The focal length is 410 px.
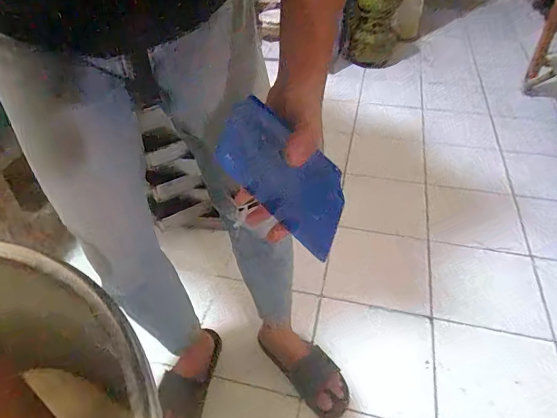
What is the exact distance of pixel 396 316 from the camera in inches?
43.84

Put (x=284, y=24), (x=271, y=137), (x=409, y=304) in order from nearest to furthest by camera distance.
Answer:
(x=271, y=137), (x=284, y=24), (x=409, y=304)

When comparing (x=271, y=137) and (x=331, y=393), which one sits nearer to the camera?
(x=271, y=137)

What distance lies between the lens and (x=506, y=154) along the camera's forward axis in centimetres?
170.8

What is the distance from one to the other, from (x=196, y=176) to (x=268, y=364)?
58.4 cm

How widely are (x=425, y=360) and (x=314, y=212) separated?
79.7cm

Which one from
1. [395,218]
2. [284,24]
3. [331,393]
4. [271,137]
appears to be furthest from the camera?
[395,218]

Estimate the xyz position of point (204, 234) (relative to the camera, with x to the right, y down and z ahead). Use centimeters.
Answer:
(-25.1, 8.6, 138.4)

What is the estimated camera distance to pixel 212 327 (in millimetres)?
1125

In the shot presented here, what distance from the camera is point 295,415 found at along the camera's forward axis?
0.937 metres

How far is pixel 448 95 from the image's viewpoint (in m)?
2.364

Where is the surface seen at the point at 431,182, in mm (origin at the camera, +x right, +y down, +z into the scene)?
(580, -100, 1601)

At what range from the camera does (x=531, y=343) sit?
104.4 centimetres

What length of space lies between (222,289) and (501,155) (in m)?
1.282

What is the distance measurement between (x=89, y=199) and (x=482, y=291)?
1.171 m

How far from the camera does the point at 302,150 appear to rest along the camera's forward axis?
1.156ft

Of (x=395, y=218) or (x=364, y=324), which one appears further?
(x=395, y=218)

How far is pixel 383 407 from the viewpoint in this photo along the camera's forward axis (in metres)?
1.050

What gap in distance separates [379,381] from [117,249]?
0.780 meters

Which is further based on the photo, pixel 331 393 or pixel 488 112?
pixel 488 112

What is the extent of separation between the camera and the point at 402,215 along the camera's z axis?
1.609m

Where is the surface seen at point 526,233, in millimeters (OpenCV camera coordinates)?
(816, 82, 1403)

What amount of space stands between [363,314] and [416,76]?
172.3 centimetres
